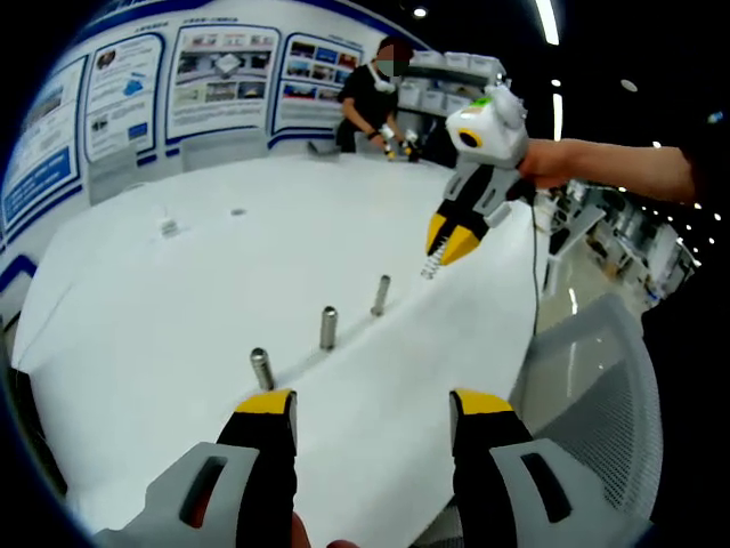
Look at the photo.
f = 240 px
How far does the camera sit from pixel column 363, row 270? Close to 0.386 metres.
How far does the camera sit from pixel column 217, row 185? Close to 0.607 metres.
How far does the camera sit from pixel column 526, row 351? Close to 0.301 metres.
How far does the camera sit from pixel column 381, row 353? Close to 0.265 metres.
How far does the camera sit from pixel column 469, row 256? Close to 0.502 metres.
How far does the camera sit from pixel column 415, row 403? Close to 0.219 metres.
